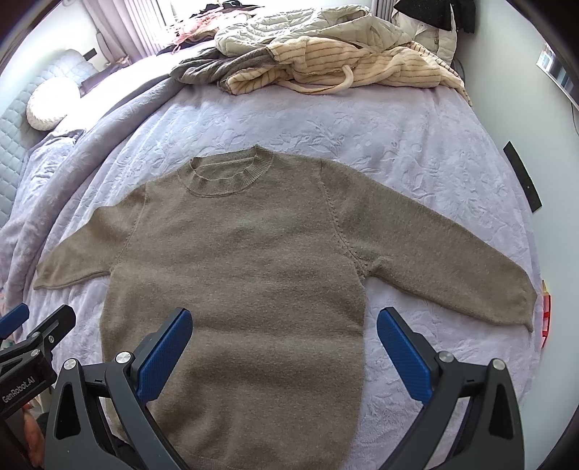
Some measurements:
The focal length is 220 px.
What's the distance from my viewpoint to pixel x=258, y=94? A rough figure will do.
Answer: 17 in.
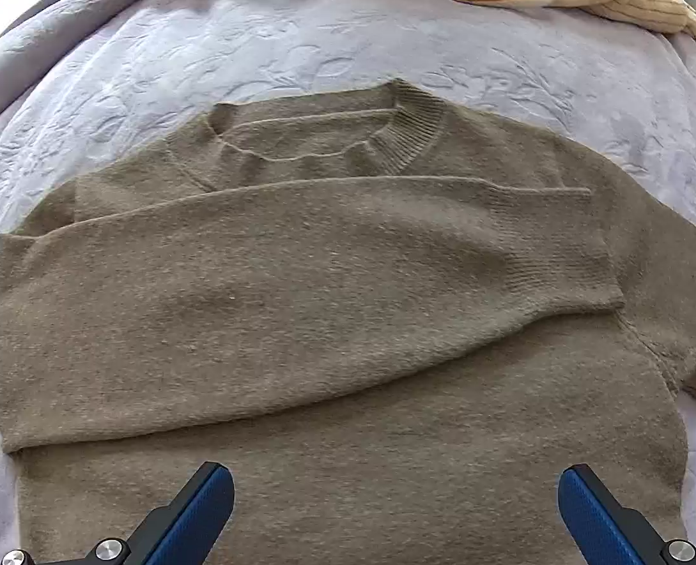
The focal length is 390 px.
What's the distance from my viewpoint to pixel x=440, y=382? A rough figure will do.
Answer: 7 in.
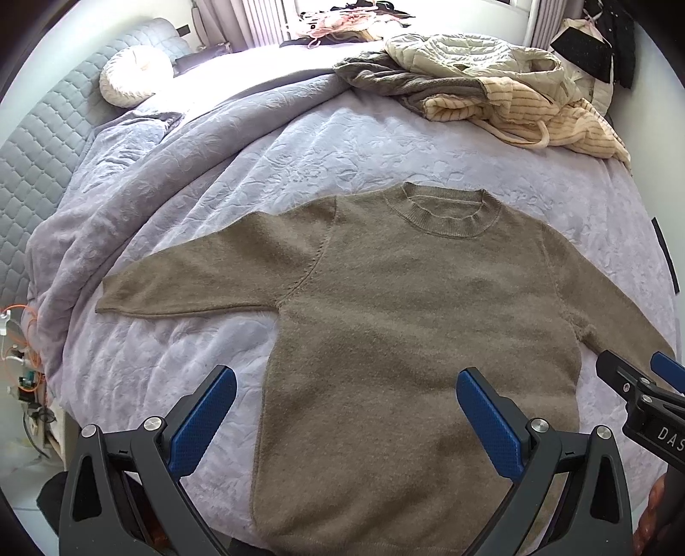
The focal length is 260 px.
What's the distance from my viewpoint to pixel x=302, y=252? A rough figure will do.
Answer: 14 in.
